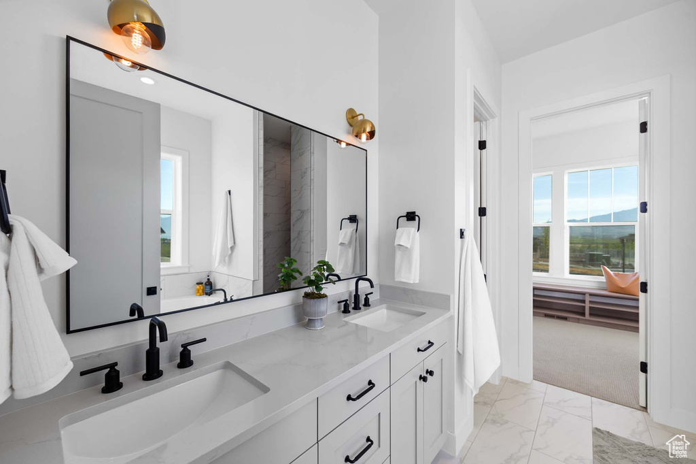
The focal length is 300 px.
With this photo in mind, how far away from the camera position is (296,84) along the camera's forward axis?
62.4 inches

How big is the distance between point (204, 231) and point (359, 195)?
1.05 meters

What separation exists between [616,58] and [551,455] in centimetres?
279

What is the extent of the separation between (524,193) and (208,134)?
254 centimetres

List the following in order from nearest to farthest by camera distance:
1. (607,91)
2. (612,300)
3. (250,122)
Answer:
(250,122) < (607,91) < (612,300)

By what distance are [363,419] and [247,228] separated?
0.92m

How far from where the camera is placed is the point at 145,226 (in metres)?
1.05

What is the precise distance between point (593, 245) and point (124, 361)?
5.57m

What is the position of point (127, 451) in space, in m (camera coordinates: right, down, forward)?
(-0.58, 0.57, 0.78)

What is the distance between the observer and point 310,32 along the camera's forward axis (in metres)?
1.66

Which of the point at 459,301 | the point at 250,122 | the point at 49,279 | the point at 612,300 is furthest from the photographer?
the point at 612,300

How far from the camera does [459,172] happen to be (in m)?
1.84

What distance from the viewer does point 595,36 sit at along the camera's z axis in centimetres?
233

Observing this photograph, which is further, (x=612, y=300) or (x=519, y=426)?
(x=612, y=300)

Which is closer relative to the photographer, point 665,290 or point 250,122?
point 250,122

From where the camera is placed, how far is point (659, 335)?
206 cm

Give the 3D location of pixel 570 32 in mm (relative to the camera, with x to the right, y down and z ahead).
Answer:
(1732, -1552, 2334)

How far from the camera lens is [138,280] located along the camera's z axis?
103 centimetres

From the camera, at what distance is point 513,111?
8.86ft

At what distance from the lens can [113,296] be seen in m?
0.97

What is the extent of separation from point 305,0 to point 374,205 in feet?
4.12

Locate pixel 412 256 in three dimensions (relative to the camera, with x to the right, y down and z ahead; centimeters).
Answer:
(40, 15, 185)

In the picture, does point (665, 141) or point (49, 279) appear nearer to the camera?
point (49, 279)
